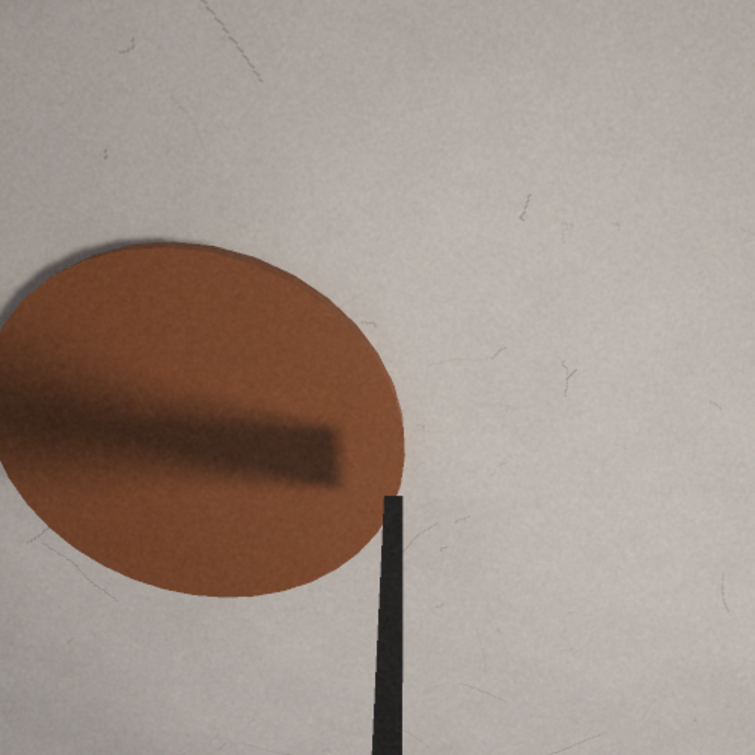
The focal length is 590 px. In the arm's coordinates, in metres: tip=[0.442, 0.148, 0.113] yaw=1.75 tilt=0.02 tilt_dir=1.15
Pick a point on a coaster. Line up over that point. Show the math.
Coaster: pixel (195, 419)
Spot straight below the gripper: (198, 464)
Offset right in the image: about 0.001 m
Offset up in the image: about 0.011 m
Image right, in the arm's axes = (cos(yaw), sin(yaw)) = (cos(1.75), sin(1.75)) = (-0.178, 0.984)
Image up, in the arm's axes = (-sin(yaw), cos(yaw)) = (-0.984, -0.178)
Move = offset right * image right + offset up * image up = 0.001 * (-0.178, 0.984) + 0.011 * (-0.984, -0.178) = (-0.011, -0.001) m
Target = tip + move = (0.442, 0.148) + (-0.011, -0.001) = (0.431, 0.147) m
Length of the move = sqrt((-0.011)^2 + (-0.001)^2) = 0.011 m
Lined up before moving (within 0.02 m)? 0.011 < 0.02, so yes
